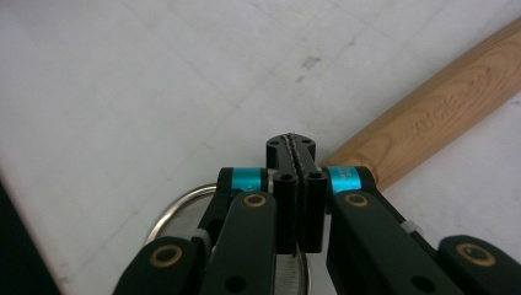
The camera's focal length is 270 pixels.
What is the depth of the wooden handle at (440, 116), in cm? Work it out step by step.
True size ≈ 2.5 cm
Endpoints: (418, 87), (456, 138)
Size in pixels = √((456 − 418)² + (138 − 87)²) = 64 px
Depth = focal length × true size / size in pixels = 270 × 2.5 / 64 = 10.5 cm
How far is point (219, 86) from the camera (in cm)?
13.6
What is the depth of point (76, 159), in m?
0.147
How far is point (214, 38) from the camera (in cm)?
14.4
